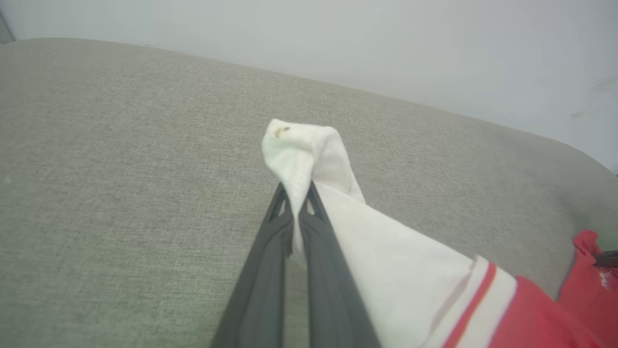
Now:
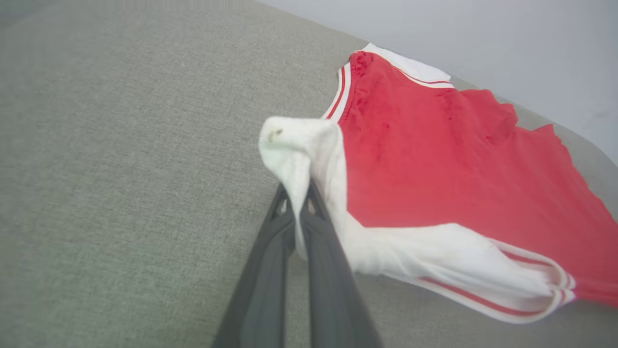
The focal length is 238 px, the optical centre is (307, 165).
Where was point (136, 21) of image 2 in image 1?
out of view
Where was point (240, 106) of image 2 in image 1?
[87, 242]
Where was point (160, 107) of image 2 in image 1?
out of view
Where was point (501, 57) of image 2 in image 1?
[464, 75]
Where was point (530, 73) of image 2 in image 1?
[497, 86]
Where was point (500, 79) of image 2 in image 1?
[467, 96]
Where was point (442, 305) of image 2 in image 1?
out of view
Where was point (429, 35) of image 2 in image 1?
[384, 62]
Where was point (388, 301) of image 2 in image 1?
out of view
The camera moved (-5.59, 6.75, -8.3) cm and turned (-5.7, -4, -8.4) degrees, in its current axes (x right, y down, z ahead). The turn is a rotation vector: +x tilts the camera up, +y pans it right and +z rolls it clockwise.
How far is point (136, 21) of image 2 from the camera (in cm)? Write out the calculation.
In image 1: out of view, so can't triangulate
Depth ≈ 26.7 cm
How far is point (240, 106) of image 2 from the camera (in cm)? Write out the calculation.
In image 1: (87, 242)
Lens distortion: too large to triangulate
Depth ≈ 22.2 cm
